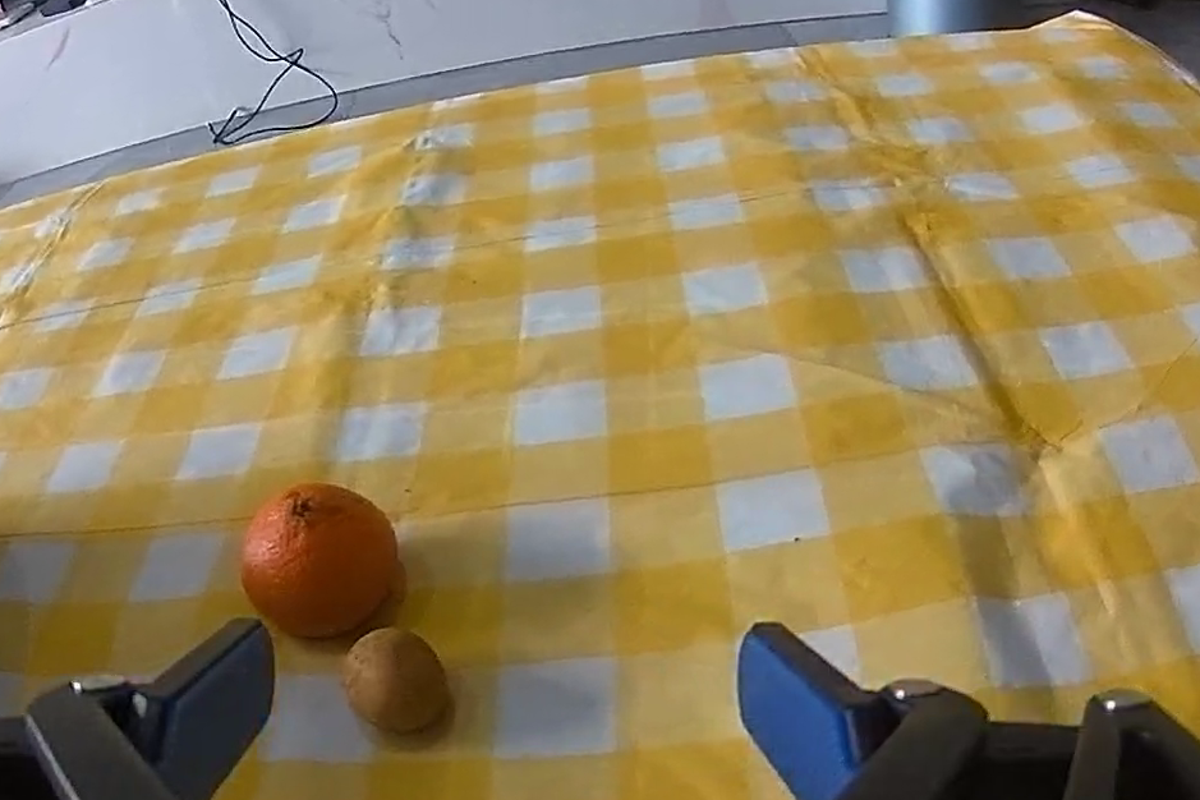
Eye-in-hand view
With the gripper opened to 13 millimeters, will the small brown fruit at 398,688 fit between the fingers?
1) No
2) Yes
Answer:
1
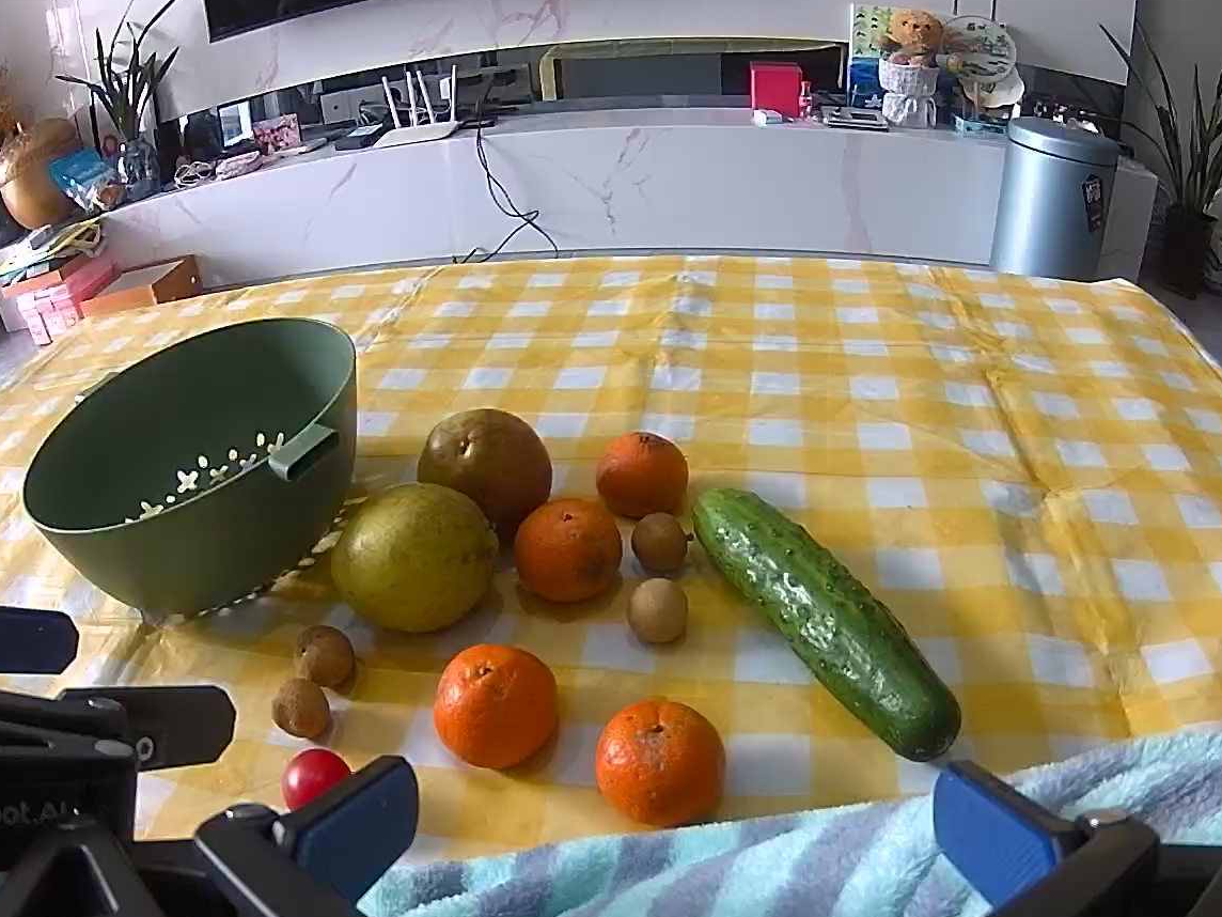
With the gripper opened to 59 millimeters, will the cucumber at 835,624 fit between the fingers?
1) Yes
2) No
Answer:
1
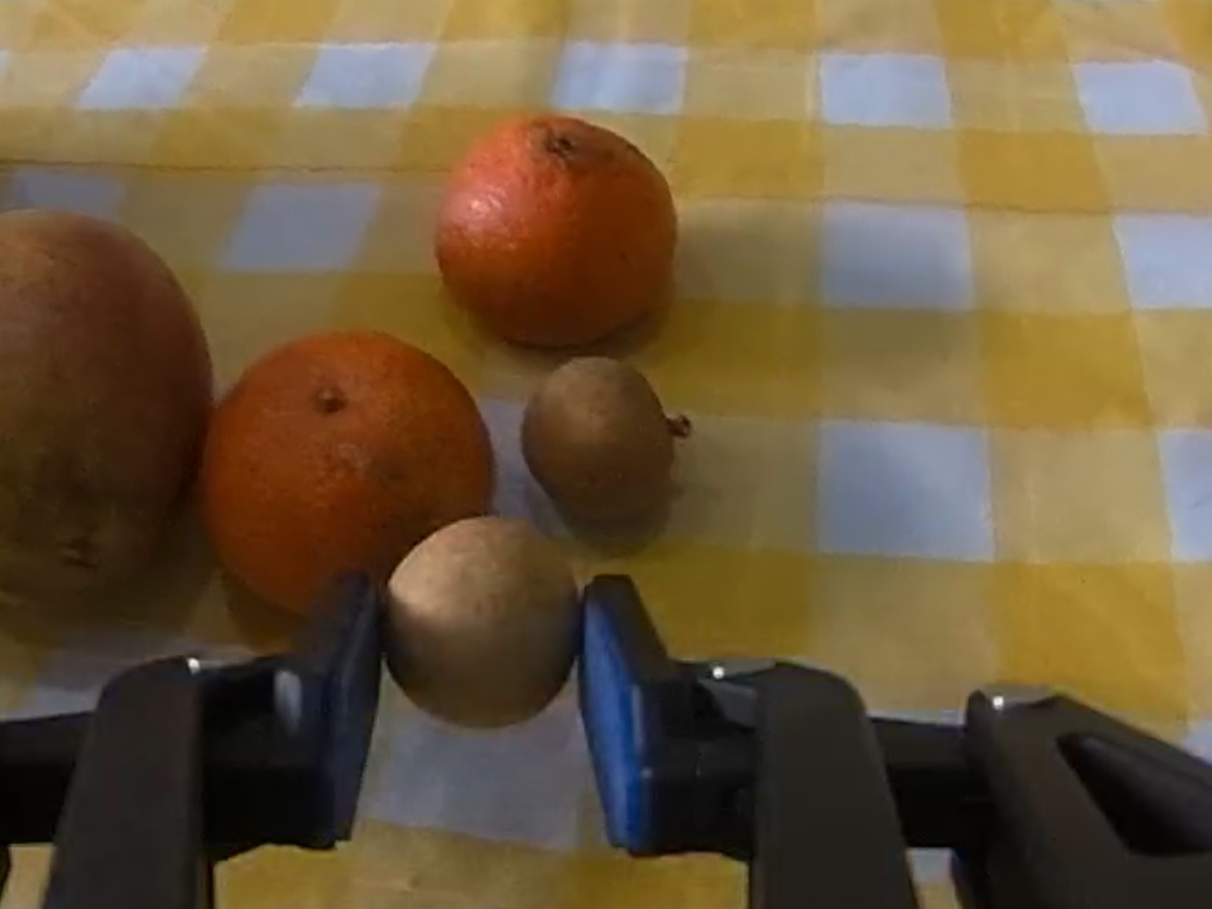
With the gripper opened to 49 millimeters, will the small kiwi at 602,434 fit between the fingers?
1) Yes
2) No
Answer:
1
